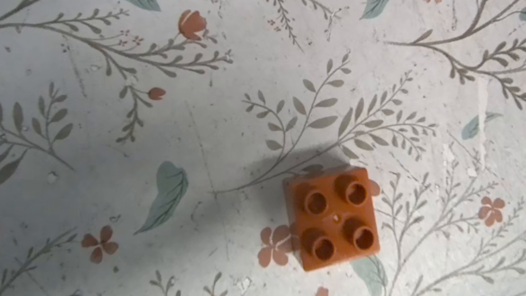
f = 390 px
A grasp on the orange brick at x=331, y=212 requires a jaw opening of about thirty-three millimetres.
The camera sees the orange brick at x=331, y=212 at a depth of one hundred forty-eight millimetres.
